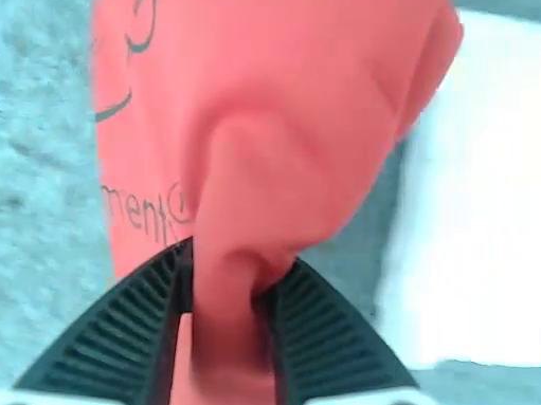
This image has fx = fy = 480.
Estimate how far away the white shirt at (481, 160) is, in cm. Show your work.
Physical size: about 18.0 cm
Edge pixels: (481, 14), (481, 363)
Apparent size = 363 - 14 = 349 px
Depth = focal length * physical size / apparent size = 480 * 18.0 / 349 = 24.8 cm
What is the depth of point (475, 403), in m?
0.278
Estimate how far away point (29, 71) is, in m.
0.232
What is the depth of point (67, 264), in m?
0.253
